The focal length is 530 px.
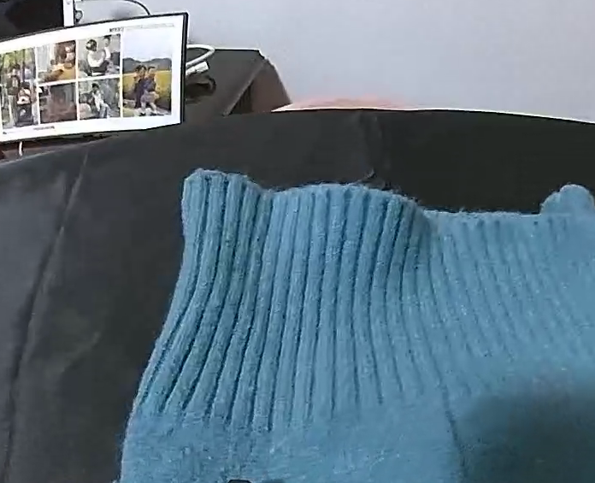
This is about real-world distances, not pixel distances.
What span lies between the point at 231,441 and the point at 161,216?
0.140 meters

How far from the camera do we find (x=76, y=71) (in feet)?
2.030

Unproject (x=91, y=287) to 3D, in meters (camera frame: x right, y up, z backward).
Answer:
(-0.088, -0.015, -0.213)

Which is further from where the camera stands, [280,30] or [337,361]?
[280,30]

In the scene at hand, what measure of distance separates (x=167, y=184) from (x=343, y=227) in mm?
124

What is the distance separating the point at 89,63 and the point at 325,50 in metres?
0.374

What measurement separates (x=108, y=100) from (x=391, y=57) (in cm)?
43.0

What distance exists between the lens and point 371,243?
0.170 meters

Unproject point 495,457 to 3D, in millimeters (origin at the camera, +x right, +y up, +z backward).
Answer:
(49, -54, -118)

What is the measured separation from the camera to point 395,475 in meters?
0.116

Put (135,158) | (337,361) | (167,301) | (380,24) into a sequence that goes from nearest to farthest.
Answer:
(337,361)
(167,301)
(135,158)
(380,24)

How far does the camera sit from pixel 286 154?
0.278m

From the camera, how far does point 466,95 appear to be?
81.0 cm

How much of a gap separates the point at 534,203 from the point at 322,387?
169mm

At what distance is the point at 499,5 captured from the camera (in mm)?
697

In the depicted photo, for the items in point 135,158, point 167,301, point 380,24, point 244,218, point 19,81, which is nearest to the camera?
point 244,218

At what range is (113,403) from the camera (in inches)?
6.78

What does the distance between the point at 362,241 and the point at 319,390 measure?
0.054 meters

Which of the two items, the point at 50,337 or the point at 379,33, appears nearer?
the point at 50,337

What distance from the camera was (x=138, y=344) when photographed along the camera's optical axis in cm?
19.1

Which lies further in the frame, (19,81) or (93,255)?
(19,81)

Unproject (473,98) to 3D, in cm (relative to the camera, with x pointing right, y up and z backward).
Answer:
(27.1, 24.2, -81.1)

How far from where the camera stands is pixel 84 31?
597mm
